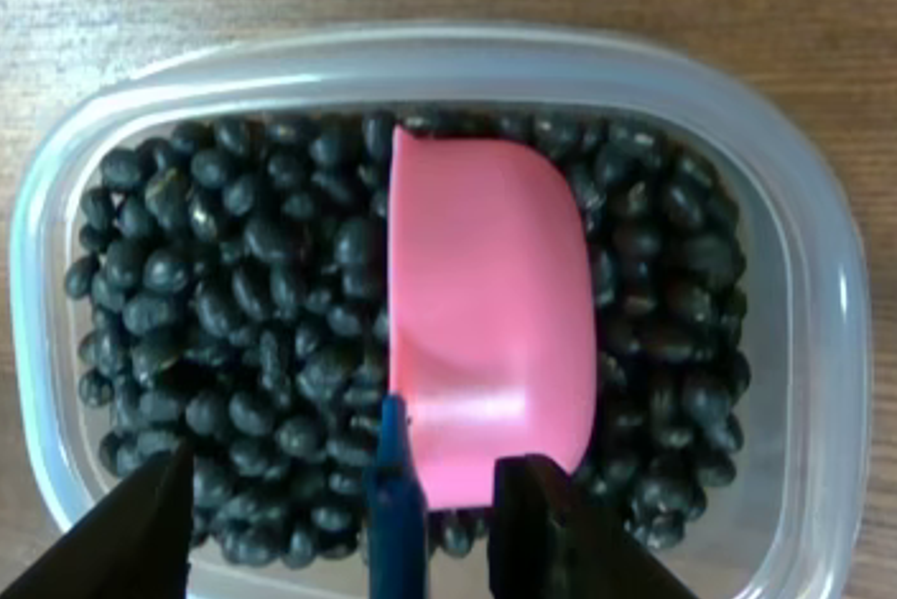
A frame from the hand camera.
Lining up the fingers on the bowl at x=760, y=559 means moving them 0.068 metres right and 0.043 metres down.
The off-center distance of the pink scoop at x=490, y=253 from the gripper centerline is 0.023 metres right.
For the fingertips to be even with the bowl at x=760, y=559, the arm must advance 0.028 metres.
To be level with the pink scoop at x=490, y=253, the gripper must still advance 0.054 metres.
